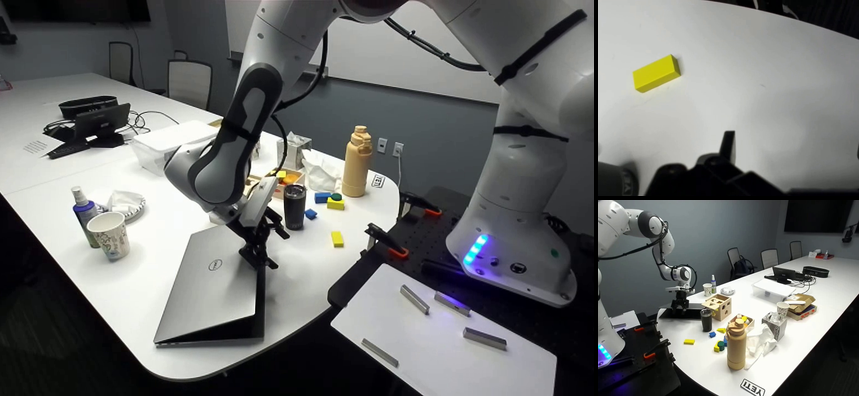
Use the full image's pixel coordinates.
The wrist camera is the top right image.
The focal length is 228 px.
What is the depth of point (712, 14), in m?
0.324
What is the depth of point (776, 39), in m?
0.285
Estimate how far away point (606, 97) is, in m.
0.318
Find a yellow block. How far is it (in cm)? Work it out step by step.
Position in the image: (656, 73)
Edge pixels: (634, 84), (678, 63)
Size in pixels = sqrt((678 - 634)**2 + (84 - 63)**2) = 49 px
Real size ~ 6.3 cm
Distance = focal length * real size / size in pixels = 228 * 6.3 / 49 = 29.3 cm
